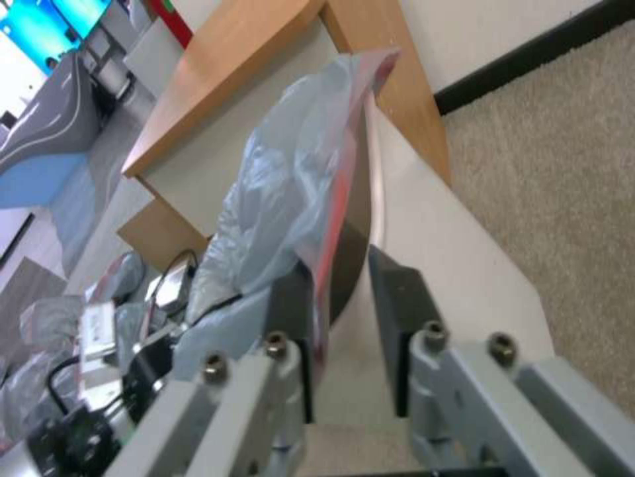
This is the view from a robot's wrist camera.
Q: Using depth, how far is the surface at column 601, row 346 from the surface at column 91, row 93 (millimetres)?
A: 6316 mm
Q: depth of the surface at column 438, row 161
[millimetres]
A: 631 mm
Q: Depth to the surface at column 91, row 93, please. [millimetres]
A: 5017 mm
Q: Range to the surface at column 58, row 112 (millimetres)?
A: 4607 mm
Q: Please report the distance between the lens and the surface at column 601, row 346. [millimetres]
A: 439 mm
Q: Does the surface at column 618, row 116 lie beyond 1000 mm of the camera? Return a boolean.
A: False
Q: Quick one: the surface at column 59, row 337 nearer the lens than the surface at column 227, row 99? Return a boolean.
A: False
